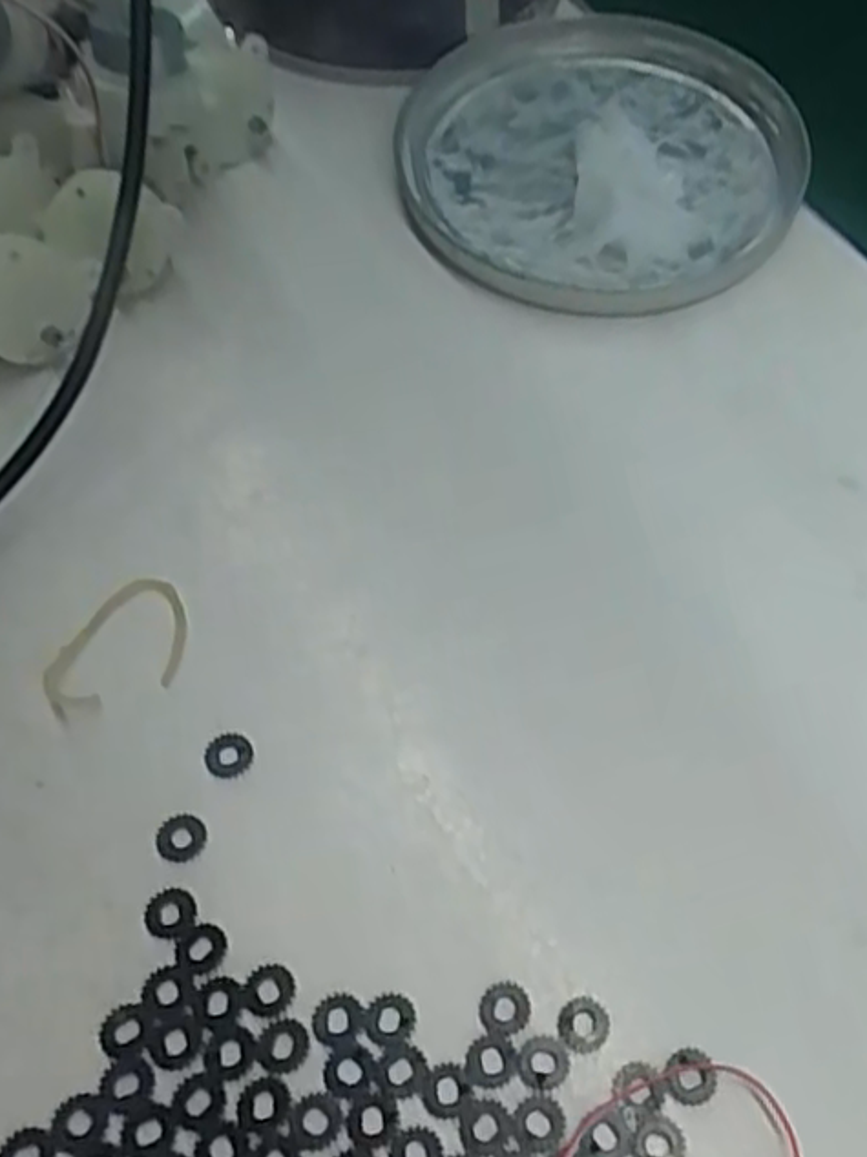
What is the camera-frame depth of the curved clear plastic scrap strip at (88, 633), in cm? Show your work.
Edges: (42, 674), (188, 623)
Actual size across the view ≈ 3.7 cm
Size in the image = √((188 - 42)² + (674 - 623)²) = 155 px
Focal length ≈ 1070 px
Depth = focal length · actual size / size in the image = 1070 · 3.7 / 155 = 25.5 cm
